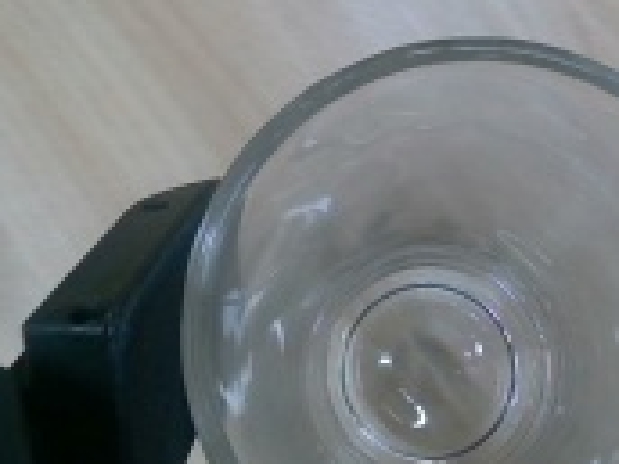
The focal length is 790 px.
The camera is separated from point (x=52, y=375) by 74 mm.
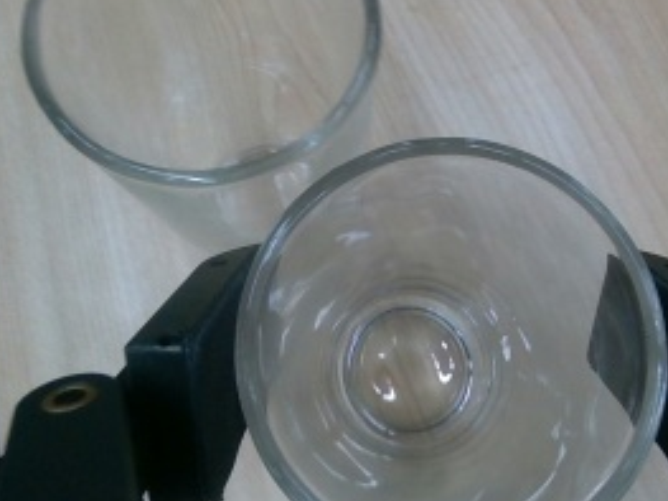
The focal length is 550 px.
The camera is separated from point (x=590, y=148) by 212 mm.
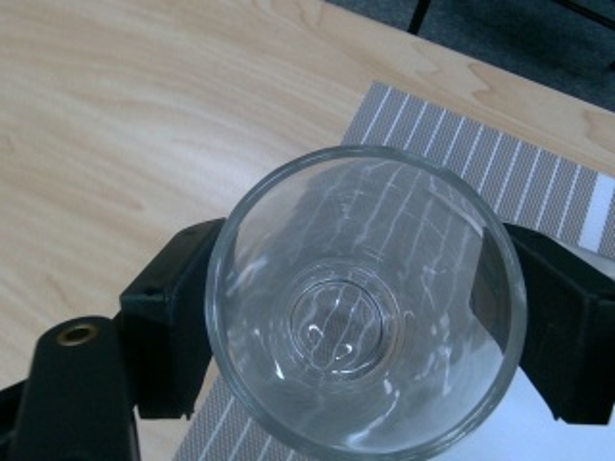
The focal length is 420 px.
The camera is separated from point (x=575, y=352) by 73 mm.
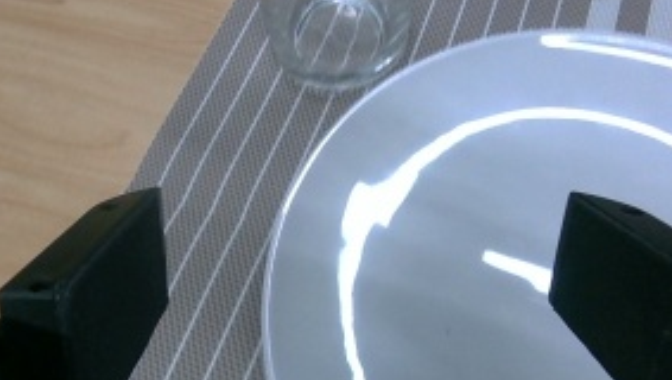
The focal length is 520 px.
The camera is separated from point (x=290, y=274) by 166 mm.
